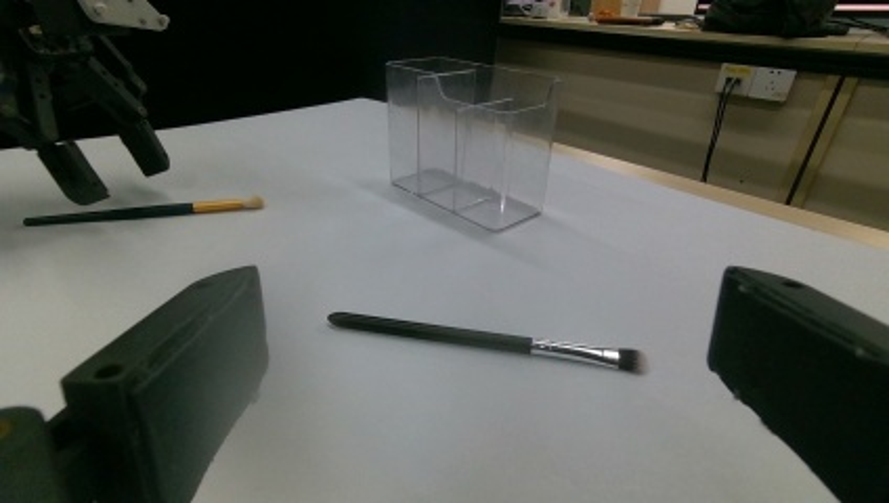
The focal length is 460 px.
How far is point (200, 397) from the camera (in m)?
0.068
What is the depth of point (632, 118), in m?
1.456
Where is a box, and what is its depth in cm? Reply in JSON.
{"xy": [472, 110], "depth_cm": 29.9}
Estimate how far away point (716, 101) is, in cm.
128.7
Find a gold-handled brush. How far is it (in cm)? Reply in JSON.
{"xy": [223, 204], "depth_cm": 34.1}
